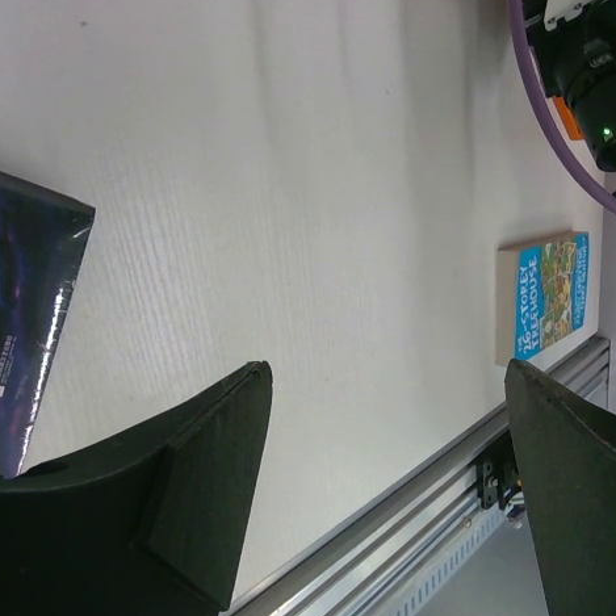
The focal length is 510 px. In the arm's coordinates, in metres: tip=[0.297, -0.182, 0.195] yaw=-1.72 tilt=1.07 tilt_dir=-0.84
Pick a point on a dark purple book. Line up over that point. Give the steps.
Dark purple book: pixel (22, 234)
Going straight down, the gripper lands at: (131, 316)
Error right in the image ≈ -0.054 m
Error up in the image ≈ 0.042 m
Image right, in the arm's axes = (cos(yaw), sin(yaw)) = (cos(-1.72), sin(-1.72)) = (-0.149, -0.989)
Image up, in the arm's axes = (-sin(yaw), cos(yaw)) = (0.989, -0.149)
Move = error right * image right + error up * image up = -0.054 * (-0.149, -0.989) + 0.042 * (0.989, -0.149) = (0.050, 0.047) m
Target = tip + move = (0.297, -0.182) + (0.050, 0.047) = (0.347, -0.135) m
Length of the move = sqrt(0.050^2 + 0.047^2) = 0.069 m
Lined up before moving (within 0.02 m)? 0.069 >= 0.02, so no
